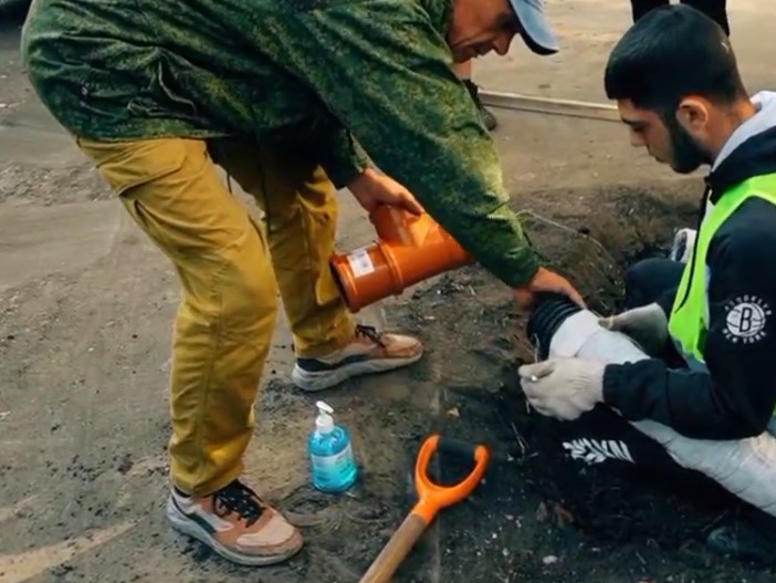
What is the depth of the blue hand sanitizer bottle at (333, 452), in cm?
263.1
